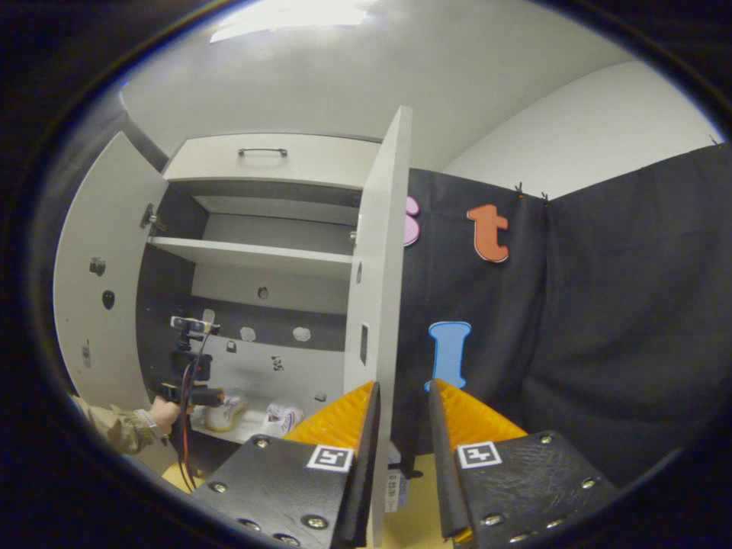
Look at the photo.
Question: What distance separates the surface at (488, 294) from the camera? I need it in cm. Roughly is fine.
Answer: It's about 81 cm away.

Question: The surface at (488, 294) is how far from the surface at (516, 163)? I need it in cm. Roughly is fine.
Answer: About 104 cm, straight-line.

Question: At what distance from the camera does the surface at (512, 150) appear? I need it in cm. Roughly is fine.
Answer: 121 cm from the camera.

Question: Estimate the distance between the camera and the surface at (457, 162). I need it in cm. Roughly is fine.
Answer: The surface at (457, 162) sits about 189 cm away.

Question: Which one is more in the foreground, the surface at (479, 330) or the surface at (314, 339)?
Answer: the surface at (314, 339)

Question: Tell me which of the surface at (244, 272) and the surface at (516, 163) is more distant from the lens.
Answer: The surface at (516, 163) is farther.

